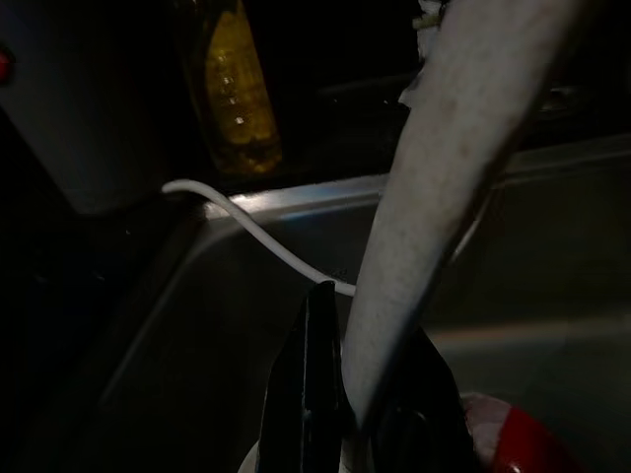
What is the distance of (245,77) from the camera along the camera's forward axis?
15.42 inches

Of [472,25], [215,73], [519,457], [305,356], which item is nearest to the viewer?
[472,25]

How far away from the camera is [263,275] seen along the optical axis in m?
0.398

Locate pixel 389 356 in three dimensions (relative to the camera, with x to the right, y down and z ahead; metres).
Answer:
(0.012, 0.020, 0.063)

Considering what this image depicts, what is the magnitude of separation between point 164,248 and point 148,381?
11.7 cm

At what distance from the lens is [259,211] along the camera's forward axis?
40.2cm

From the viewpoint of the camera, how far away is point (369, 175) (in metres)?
0.395

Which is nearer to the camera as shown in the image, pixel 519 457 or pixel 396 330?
pixel 396 330

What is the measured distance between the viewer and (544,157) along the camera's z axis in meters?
0.363

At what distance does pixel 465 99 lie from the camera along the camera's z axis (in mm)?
54

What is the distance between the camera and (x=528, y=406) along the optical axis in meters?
0.386

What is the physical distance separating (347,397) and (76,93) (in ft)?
1.254

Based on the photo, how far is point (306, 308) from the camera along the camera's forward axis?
8.7 centimetres

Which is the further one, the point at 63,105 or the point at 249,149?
the point at 249,149

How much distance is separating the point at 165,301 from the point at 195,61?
0.774 ft

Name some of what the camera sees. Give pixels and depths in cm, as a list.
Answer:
- pale handle [433,186]: 5.6 cm

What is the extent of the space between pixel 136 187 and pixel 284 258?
17.0 centimetres

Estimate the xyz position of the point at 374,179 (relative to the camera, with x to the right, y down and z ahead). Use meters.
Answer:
(0.058, -0.051, 0.393)
